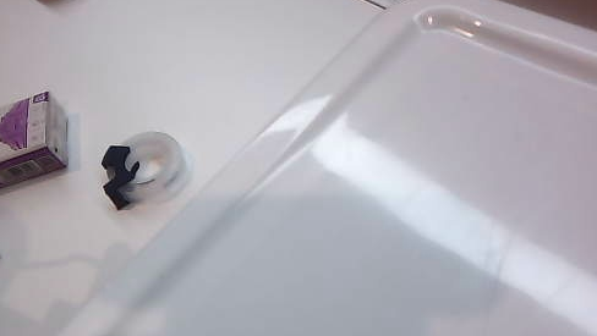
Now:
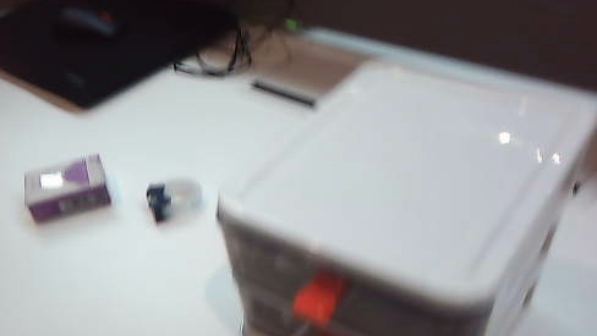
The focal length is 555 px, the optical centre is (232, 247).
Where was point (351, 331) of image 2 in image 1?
out of view
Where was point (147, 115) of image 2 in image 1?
[137, 4]
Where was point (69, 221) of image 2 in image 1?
[10, 198]
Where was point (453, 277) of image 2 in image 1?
out of view
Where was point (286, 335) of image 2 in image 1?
out of view
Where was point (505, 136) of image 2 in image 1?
out of view
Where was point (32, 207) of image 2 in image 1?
out of view
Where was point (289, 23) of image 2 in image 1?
out of view
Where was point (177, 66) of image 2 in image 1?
out of view
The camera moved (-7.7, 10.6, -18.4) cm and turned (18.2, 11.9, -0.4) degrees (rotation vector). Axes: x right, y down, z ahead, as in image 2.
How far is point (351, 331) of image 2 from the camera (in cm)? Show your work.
In image 1: out of view, so can't triangulate
Estimated depth ≈ 26.7 cm
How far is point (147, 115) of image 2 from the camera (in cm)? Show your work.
In image 1: (137, 4)
Lens distortion: small
Without the rotation = (137, 4) rotated by (-18.2, -11.9, 0.4) degrees = (26, 186)
Shift in x = 26 - 147 = -121 px
Pixels from centre = 26 - 232 = -206 px
Depth = (focal length × move right - pixels from centre × move ahead) / shift = (555 × (-7.7) - (-206) × (-18.4)) / (-121) = (-4273.5 - 3790.4) / (-121) = -8063.9 / (-121) = 66.6 cm
